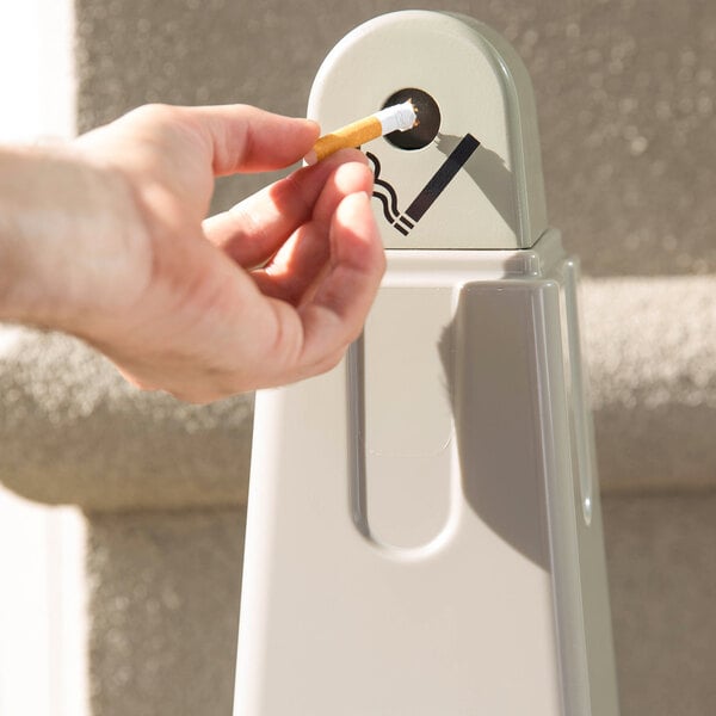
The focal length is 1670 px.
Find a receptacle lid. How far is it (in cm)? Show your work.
Pixel: (465, 137)
Edge pixels: (375, 18), (513, 247)
Size in the image = √((513 − 375)² + (247 − 18)²) = 267 px
Physical size ≈ 15.0 cm
Depth = focal length × physical size / size in the image = 1670 × 15.0 / 267 = 93.8 cm
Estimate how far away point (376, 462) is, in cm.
93.6
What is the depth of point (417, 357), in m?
0.934
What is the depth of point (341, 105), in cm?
94.4
